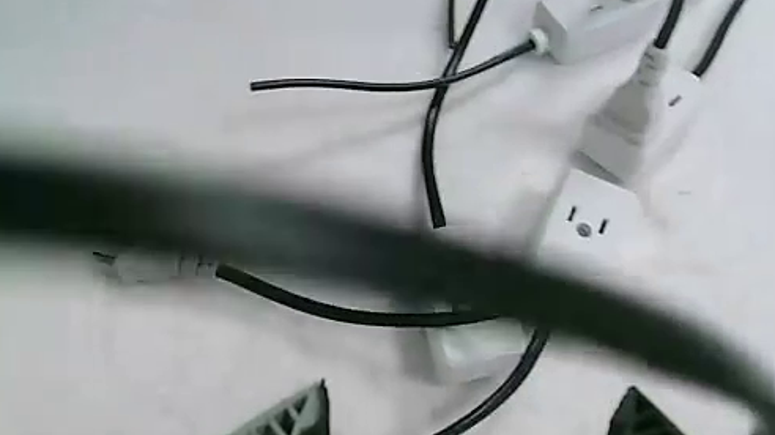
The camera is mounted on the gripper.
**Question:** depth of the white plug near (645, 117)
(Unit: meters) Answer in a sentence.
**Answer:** The camera is separated from the white plug near (645, 117) by 0.25m.

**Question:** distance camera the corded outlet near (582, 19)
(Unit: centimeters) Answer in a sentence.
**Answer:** From where the picture was taken, the corded outlet near (582, 19) is about 28cm away.

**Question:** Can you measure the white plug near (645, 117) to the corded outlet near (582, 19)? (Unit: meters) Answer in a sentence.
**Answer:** The distance from the white plug near (645, 117) to the corded outlet near (582, 19) is 0.05m.

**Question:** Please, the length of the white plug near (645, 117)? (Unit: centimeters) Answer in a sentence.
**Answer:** In the real world, the longest dimension of the white plug near (645, 117) is about 5cm.

